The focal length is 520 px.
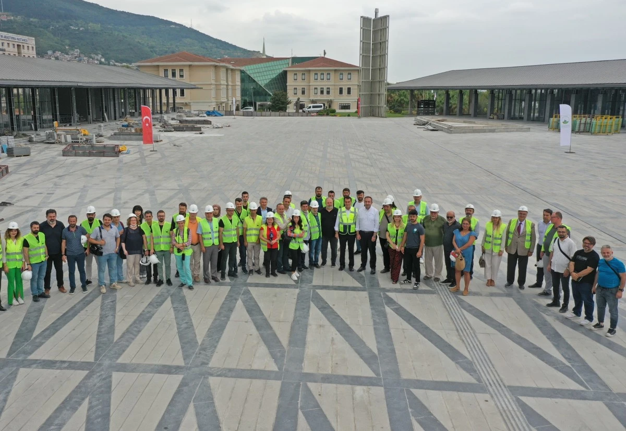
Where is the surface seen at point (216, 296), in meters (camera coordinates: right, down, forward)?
(-1.94, 1.63, 10.34)

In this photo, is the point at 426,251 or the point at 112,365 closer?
the point at 112,365

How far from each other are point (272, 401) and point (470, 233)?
5525 mm

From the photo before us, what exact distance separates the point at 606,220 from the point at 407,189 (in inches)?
285

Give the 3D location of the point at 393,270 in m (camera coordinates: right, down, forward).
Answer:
(1.74, 1.18, 11.15)

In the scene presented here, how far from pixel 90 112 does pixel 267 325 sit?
156ft

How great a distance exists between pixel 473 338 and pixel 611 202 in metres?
13.2

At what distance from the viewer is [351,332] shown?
886cm

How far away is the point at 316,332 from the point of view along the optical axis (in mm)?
8836

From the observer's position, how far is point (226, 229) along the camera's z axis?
1098 centimetres

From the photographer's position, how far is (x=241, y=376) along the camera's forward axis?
24.5ft

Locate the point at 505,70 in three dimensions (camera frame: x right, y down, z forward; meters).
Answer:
(25.35, -19.14, 67.81)

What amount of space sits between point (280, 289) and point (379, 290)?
206 centimetres

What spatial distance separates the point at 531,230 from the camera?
10.5 meters

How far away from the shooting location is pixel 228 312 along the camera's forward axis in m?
9.59

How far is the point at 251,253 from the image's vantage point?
38.1ft

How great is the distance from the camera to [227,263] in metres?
11.6

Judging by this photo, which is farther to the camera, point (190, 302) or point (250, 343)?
point (190, 302)

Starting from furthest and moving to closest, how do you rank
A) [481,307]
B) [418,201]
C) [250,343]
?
[418,201] → [481,307] → [250,343]

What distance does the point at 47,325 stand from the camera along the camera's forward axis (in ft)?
29.5

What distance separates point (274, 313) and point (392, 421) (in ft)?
11.8

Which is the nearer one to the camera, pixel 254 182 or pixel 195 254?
pixel 195 254

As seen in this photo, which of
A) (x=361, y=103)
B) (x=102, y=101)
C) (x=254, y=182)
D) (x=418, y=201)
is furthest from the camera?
(x=361, y=103)
